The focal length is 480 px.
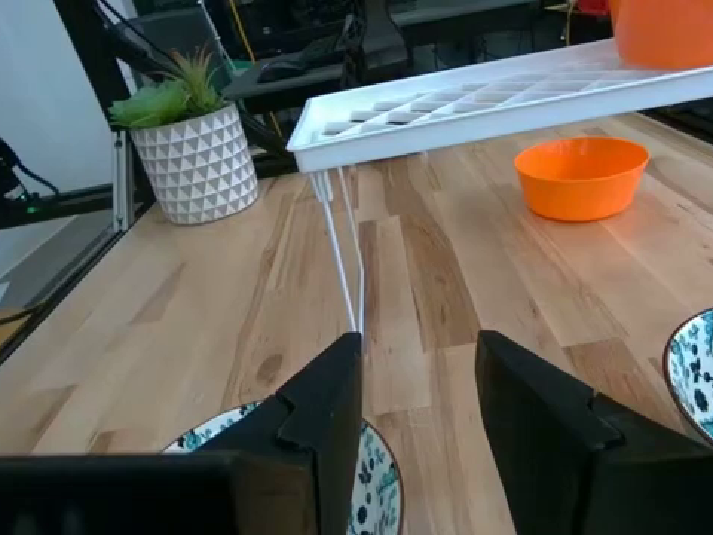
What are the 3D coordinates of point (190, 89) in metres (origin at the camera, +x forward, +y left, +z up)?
(0.602, 0.205, 0.221)

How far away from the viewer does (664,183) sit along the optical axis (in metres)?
0.464

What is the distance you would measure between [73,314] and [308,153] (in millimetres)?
356

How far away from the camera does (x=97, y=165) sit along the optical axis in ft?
9.883

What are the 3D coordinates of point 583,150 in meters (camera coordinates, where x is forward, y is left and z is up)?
(0.483, -0.234, 0.120)

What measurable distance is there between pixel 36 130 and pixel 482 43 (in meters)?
2.553

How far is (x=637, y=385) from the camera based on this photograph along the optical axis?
26.5 cm

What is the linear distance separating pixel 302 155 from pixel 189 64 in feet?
1.461

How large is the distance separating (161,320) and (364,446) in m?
0.296

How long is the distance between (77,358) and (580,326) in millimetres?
400

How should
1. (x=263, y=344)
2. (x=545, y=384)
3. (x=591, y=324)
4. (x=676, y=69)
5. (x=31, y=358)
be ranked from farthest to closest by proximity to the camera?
(x=31, y=358), (x=263, y=344), (x=591, y=324), (x=676, y=69), (x=545, y=384)

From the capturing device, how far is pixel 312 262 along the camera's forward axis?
0.477 metres

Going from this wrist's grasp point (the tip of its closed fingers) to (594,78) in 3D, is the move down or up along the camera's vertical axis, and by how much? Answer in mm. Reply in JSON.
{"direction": "up", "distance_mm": 138}

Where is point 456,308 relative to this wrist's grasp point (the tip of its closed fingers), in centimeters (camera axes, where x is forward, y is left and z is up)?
(25.6, -6.2, -1.3)

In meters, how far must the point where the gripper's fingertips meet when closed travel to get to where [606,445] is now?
0.054

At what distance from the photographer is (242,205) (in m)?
0.640

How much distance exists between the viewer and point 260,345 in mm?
376

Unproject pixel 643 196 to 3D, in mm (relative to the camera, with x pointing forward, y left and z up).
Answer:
(449, -279, 68)

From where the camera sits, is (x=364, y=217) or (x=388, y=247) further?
(x=364, y=217)

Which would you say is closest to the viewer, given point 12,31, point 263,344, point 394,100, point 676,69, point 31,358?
point 676,69

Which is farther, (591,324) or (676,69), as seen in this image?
(591,324)

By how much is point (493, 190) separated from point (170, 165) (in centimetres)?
38.5

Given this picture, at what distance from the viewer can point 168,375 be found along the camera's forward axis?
366mm

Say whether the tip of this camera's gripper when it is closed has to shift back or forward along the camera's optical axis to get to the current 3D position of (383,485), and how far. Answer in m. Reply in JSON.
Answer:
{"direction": "forward", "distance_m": 0.086}

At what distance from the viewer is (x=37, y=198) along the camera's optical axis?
0.796 m

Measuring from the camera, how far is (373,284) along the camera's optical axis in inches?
16.49

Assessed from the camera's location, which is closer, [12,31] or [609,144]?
[609,144]
